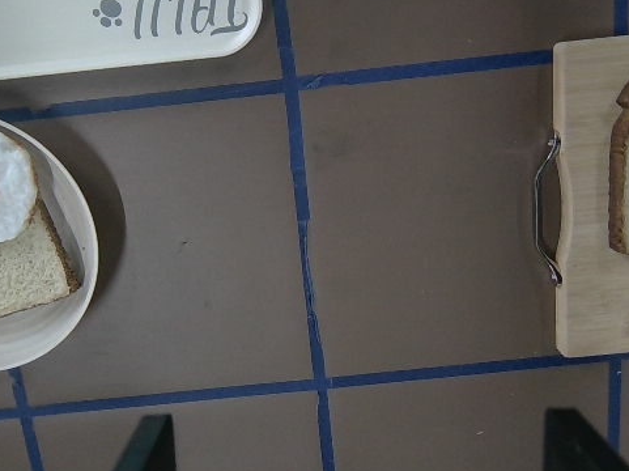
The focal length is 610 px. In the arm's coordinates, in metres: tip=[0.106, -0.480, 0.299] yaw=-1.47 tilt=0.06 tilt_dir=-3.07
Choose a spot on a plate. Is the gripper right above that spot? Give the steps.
Plate: at (15, 339)
Spot straight below the gripper: (327, 214)
Offset right in the image ~ -0.246 m
Offset up in the image ~ -0.093 m
Image right, in the arm's axes = (cos(yaw), sin(yaw)) = (cos(-1.47), sin(-1.47)) = (0.101, -0.995)
Image up, in the arm's axes = (-sin(yaw), cos(yaw)) = (0.995, 0.101)
Move = offset right * image right + offset up * image up = -0.246 * (0.101, -0.995) + (-0.093) * (0.995, 0.101) = (-0.117, 0.235) m
Target = tip + move = (0.106, -0.480) + (-0.117, 0.235) = (-0.011, -0.245) m
Length of the move = sqrt((-0.117)**2 + 0.235**2) = 0.263 m
Lined up (within 0.02 m)? 0.263 >= 0.02, so no
